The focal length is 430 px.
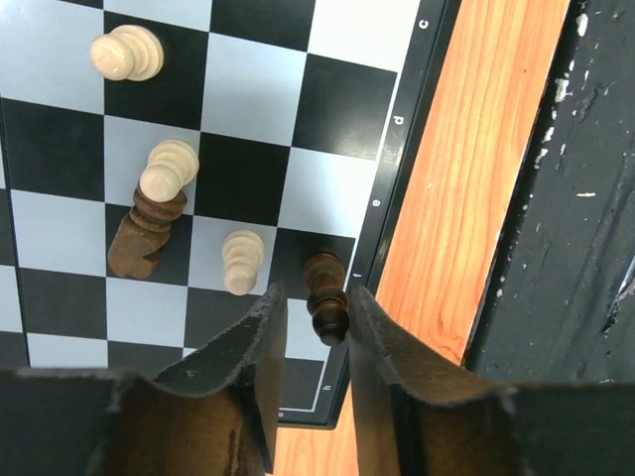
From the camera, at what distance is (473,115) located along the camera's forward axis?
0.171m

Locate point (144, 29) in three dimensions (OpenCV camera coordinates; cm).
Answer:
(-5.3, -6.4, 13.1)

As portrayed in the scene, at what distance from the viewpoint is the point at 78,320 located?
177 mm

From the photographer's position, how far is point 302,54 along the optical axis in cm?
14.1

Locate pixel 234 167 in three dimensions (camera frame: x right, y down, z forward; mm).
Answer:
(-30, -25, 155)

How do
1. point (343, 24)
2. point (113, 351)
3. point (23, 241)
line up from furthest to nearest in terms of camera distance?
1. point (113, 351)
2. point (23, 241)
3. point (343, 24)

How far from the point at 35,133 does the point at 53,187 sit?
0.76 inches

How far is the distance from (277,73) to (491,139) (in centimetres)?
9.3

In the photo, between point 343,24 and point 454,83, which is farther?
point 454,83

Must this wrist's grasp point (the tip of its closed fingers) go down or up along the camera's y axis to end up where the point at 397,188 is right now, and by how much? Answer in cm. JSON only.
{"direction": "up", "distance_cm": 3.8}

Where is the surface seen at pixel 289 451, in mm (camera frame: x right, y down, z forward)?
(-16, 123, 245)

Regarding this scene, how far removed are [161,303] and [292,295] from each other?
0.177 ft

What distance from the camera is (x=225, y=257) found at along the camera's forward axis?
0.527 feet

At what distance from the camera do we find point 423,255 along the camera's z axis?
0.197 metres

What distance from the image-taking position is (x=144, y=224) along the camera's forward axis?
0.480 ft

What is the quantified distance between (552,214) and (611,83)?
5.8cm

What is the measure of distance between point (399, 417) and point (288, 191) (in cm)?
11.4

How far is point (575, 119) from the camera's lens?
177 mm

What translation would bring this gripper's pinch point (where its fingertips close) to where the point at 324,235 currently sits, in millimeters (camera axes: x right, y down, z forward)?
(3, -20, 20)

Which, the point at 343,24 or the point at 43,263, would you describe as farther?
the point at 43,263

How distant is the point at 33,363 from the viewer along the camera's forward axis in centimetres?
18.4

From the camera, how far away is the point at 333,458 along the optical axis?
0.251 meters

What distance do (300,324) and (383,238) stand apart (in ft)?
0.173

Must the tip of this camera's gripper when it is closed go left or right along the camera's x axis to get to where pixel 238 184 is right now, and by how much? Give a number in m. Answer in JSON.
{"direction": "left", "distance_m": 0.029}

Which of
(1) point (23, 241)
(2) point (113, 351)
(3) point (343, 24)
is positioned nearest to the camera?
(3) point (343, 24)

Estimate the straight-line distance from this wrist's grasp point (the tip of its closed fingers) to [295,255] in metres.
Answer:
0.028
